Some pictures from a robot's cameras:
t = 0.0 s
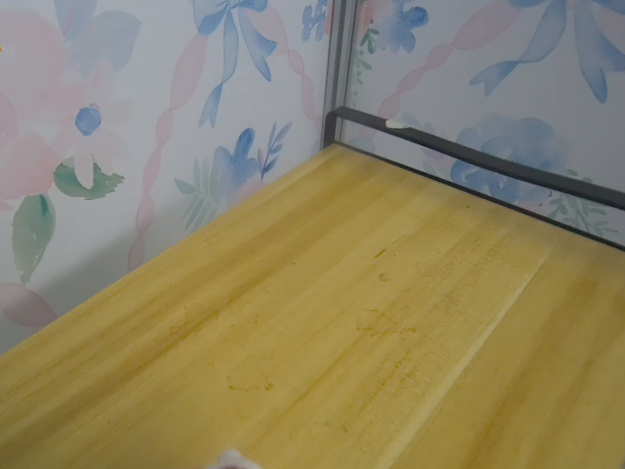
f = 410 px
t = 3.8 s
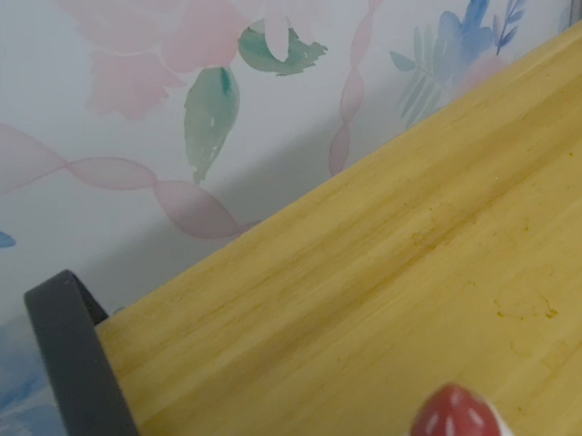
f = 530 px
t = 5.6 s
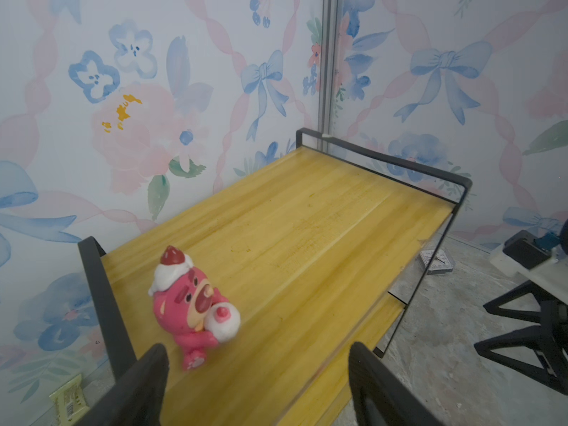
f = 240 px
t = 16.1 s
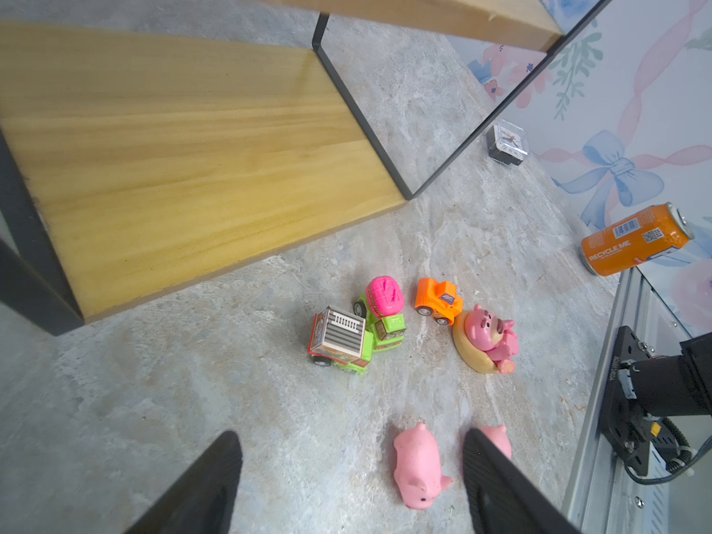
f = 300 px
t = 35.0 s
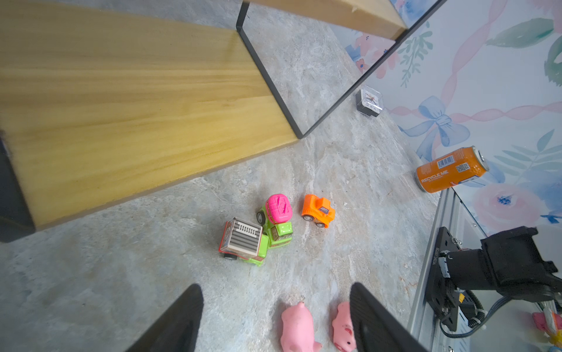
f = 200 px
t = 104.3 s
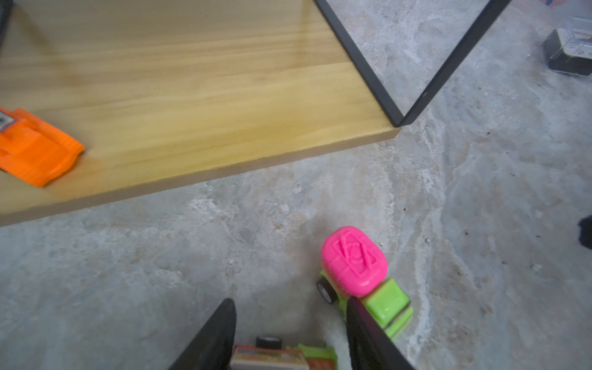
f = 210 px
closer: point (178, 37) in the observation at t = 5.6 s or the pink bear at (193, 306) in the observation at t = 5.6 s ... the pink bear at (193, 306) in the observation at t = 5.6 s
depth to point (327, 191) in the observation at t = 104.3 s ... 0.15 m
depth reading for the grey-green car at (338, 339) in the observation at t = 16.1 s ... 0.19 m
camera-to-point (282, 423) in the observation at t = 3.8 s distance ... 0.15 m
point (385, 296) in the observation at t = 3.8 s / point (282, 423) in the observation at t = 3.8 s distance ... 0.05 m
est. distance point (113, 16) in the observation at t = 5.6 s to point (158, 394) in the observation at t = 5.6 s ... 0.45 m
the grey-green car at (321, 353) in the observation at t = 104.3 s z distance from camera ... 0.10 m
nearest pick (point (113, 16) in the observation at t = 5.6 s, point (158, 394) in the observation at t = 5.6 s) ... point (158, 394) in the observation at t = 5.6 s
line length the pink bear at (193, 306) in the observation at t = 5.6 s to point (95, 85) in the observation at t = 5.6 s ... 0.38 m
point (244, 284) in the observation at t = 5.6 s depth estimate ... 0.19 m
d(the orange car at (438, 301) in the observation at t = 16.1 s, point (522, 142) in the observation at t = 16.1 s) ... 0.36 m
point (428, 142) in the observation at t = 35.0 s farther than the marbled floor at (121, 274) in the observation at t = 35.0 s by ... 0.43 m
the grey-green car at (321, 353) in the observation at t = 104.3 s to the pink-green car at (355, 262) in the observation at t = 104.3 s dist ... 0.04 m
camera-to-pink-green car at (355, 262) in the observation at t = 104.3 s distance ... 0.09 m
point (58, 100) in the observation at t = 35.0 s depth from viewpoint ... 0.16 m
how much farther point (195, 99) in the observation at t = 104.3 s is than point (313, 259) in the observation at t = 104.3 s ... 0.03 m
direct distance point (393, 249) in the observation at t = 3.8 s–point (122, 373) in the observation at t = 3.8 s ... 0.09 m
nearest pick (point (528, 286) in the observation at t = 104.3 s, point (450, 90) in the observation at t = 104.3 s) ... point (528, 286) in the observation at t = 104.3 s
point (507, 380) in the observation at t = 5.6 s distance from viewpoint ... 0.45 m
